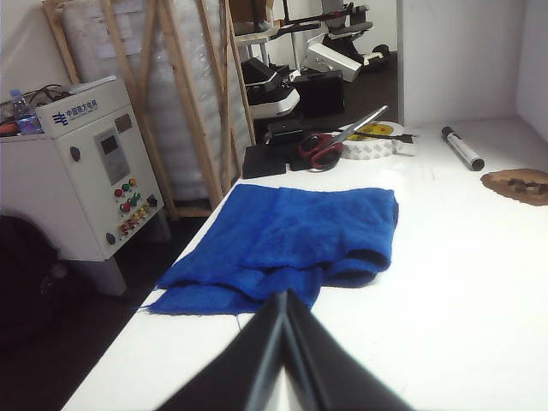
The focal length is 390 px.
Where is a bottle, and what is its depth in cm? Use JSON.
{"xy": [26, 116], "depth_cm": 150.7}
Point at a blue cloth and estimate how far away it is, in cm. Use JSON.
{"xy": [275, 240], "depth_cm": 40.6}
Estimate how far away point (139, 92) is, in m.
2.030
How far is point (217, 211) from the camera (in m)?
0.543
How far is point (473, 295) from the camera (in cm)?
32.9
